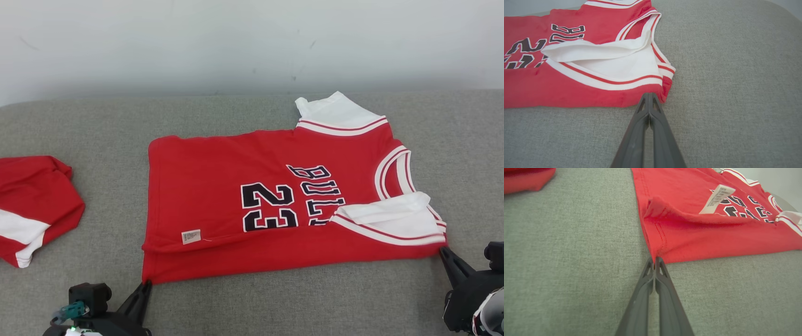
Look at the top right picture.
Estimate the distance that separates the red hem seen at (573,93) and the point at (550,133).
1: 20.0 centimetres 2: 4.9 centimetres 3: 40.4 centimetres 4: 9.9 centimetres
2
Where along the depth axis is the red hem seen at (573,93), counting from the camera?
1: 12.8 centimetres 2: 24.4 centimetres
1
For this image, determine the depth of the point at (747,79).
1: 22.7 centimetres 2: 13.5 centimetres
2
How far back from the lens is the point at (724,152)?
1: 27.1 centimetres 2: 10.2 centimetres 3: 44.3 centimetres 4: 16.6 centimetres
2
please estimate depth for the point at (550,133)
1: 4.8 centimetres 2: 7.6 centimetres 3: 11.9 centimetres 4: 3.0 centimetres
3
